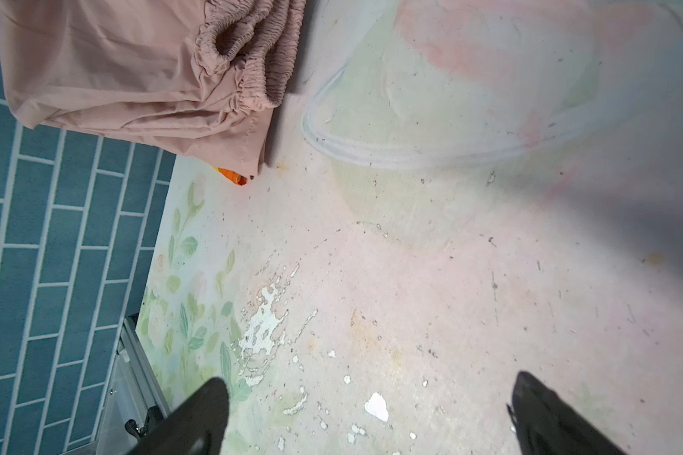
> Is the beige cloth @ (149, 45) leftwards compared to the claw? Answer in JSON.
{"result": true}
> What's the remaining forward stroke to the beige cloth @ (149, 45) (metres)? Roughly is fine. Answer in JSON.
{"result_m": 0.27}
